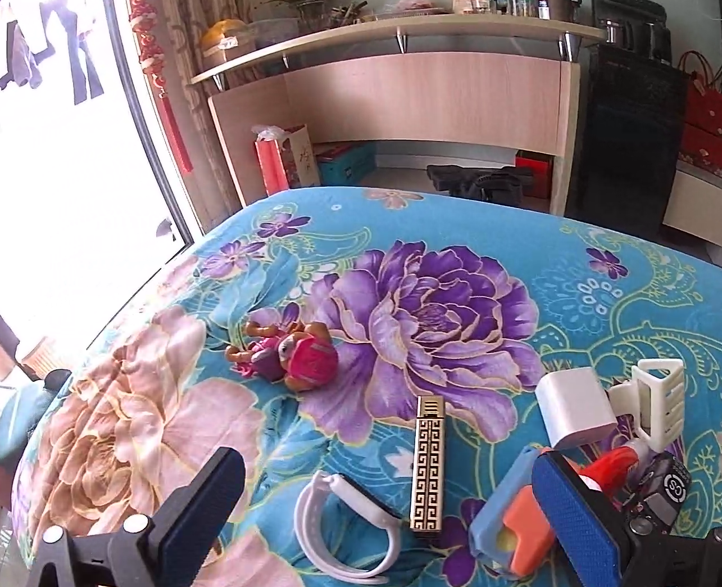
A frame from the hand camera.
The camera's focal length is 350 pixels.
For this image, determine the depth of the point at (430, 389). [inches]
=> about 8.5 in
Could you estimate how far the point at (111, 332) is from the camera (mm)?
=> about 320 mm
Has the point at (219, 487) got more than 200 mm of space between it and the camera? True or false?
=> false
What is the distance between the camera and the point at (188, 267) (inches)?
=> about 15.1 in
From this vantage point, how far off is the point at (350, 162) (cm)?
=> about 155.7 cm
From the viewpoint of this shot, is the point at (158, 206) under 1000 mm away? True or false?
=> false
